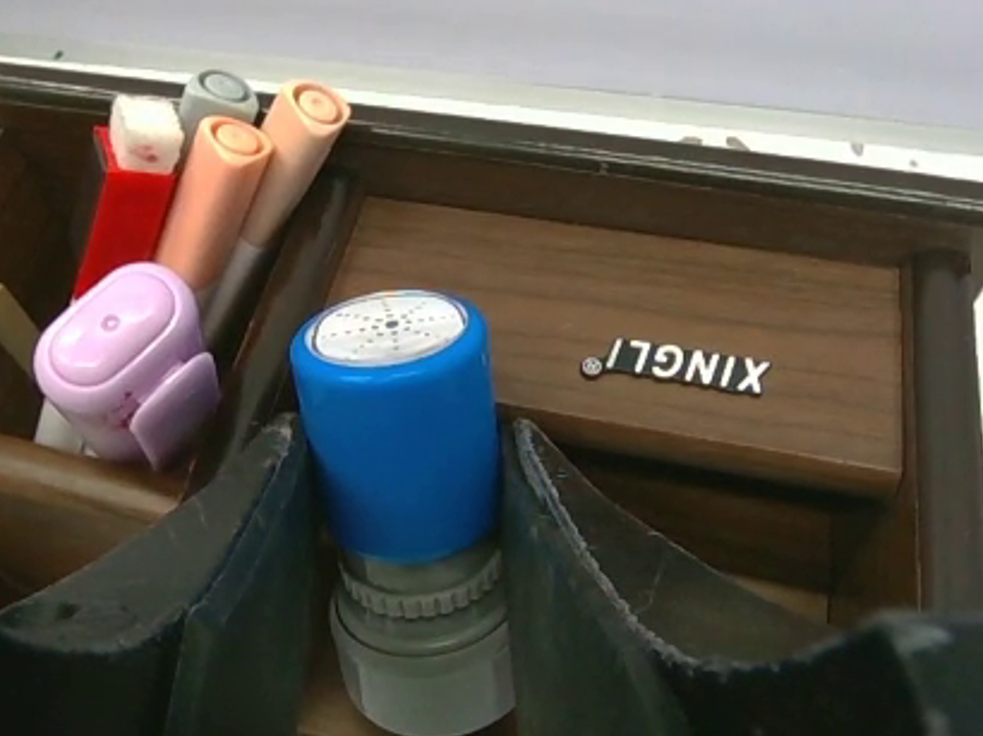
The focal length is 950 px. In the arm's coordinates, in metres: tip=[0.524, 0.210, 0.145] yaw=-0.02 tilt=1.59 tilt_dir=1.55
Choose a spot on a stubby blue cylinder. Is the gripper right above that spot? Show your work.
Stubby blue cylinder: pixel (392, 365)
Spot straight below the gripper: (405, 444)
Error right in the picture: about 0.002 m
Error up in the picture: about -0.006 m (measured parallel to the ground, though from here the point appears above the landing spot)
Picture right, in the arm's axes = (cos(yaw), sin(yaw)) = (cos(-0.02), sin(-0.02)) = (1.000, -0.020)
Picture up, in the arm's axes = (-sin(yaw), cos(yaw)) = (0.020, 1.000)
Move = error right * picture right + error up * picture up = 0.002 * (1.000, -0.020) + (-0.006) * (0.020, 1.000) = (0.002, -0.006) m
New position = tip + move = (0.524, 0.210) + (0.002, -0.006) = (0.526, 0.204) m
Distance to move = sqrt(0.002^2 + (-0.006)^2) = 0.006 m
Lined up (within 0.02 m)? 0.006 < 0.02, so yes
